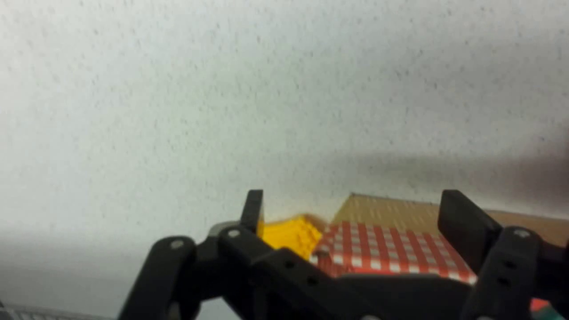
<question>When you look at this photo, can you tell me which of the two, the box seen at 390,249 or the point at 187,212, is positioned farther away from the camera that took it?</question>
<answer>The point at 187,212 lies farther out.</answer>
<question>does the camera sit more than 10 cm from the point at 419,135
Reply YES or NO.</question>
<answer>YES.</answer>
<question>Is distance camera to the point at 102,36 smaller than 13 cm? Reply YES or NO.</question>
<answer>NO.</answer>
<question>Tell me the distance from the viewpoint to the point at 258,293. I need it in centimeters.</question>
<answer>About 9.6 cm from the camera.</answer>
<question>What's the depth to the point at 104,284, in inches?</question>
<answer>Looks like 16.4 in.</answer>
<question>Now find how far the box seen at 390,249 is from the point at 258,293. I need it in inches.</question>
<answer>That's roughly 4.9 in.</answer>
